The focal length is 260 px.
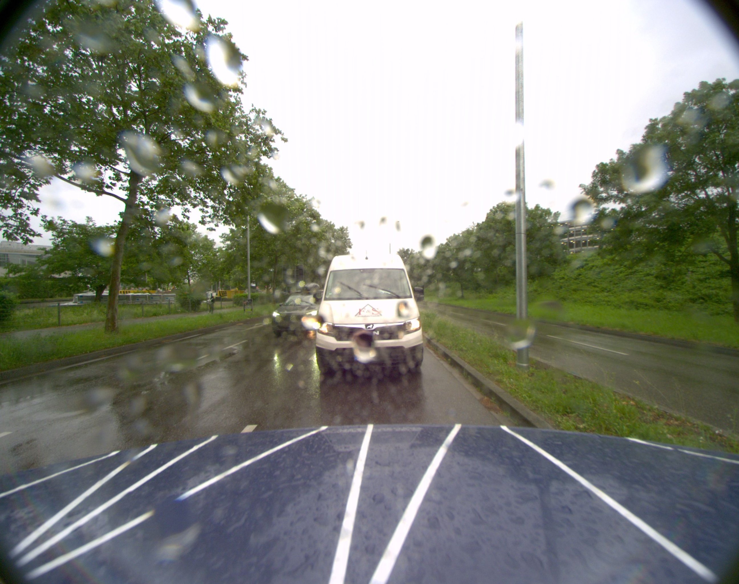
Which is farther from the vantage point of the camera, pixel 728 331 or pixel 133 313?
pixel 133 313

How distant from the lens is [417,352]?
4.49 meters

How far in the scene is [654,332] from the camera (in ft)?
30.9

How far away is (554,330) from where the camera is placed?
14.0m

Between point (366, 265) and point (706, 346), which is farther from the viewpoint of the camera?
point (706, 346)

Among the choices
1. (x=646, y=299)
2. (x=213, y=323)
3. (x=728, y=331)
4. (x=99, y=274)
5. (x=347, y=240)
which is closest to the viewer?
(x=728, y=331)

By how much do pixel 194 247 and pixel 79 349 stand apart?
704 cm

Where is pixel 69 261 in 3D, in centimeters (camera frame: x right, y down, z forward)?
(-2465, -270, 2122)

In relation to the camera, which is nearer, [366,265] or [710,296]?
[366,265]

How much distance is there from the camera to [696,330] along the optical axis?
351 inches

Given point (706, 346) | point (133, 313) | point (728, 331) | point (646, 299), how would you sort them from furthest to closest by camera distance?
point (133, 313) → point (646, 299) → point (728, 331) → point (706, 346)

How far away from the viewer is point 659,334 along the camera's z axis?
9.10 metres

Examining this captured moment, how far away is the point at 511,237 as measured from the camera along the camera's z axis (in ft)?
82.9

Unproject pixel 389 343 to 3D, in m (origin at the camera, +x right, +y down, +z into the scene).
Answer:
(0.31, 0.83, 4.44)

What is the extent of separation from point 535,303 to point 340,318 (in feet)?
85.3

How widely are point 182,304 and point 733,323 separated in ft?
116

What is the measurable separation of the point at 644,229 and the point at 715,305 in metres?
8.07

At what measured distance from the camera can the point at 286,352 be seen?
298 inches

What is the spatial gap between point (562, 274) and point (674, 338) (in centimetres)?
2398

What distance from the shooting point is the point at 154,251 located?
1156cm

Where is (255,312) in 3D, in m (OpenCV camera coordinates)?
(-8.69, 1.35, 19.43)

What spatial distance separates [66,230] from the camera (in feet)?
75.9

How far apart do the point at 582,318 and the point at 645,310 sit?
487 cm
